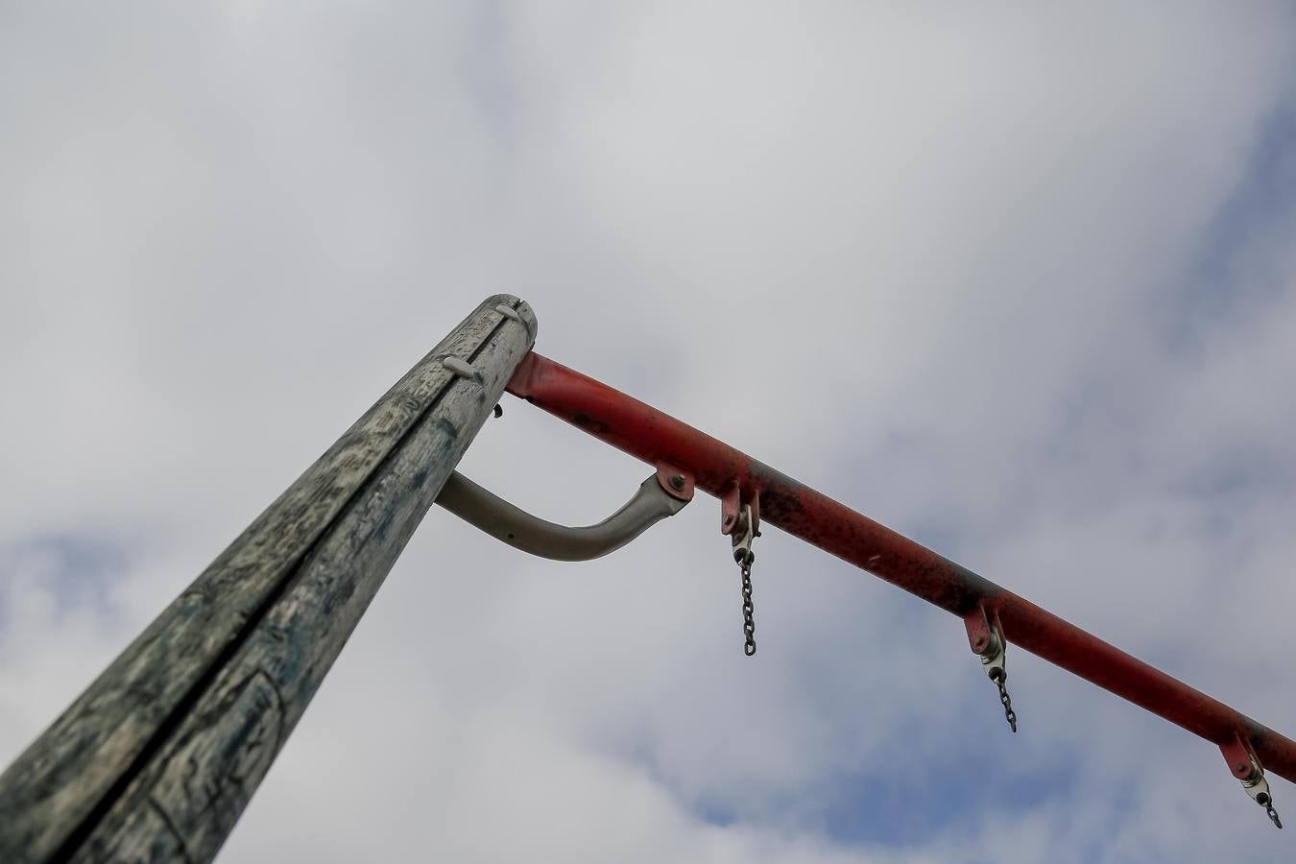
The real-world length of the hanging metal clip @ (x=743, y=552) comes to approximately 0.27 meters.
